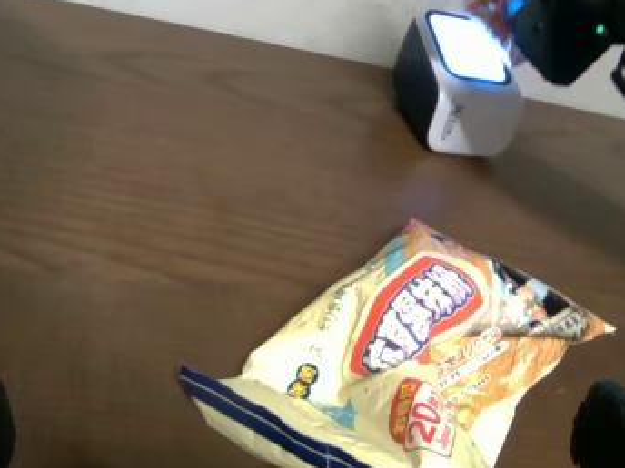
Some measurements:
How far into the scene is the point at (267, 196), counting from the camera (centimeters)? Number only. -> 40.1
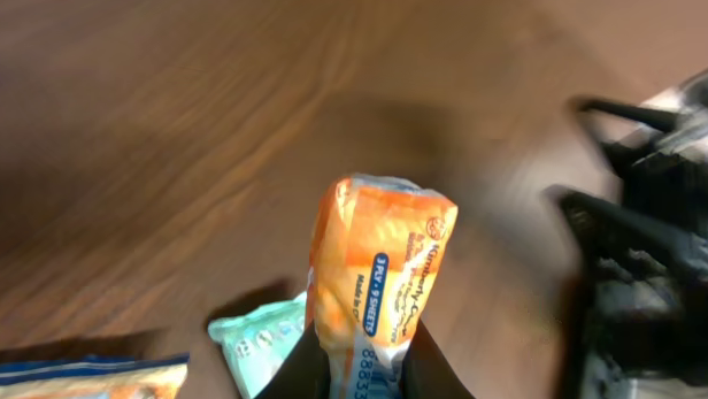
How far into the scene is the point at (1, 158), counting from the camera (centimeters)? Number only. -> 25.8
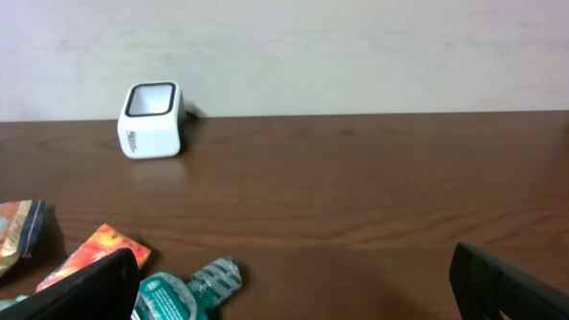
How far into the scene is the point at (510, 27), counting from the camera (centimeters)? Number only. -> 50.2
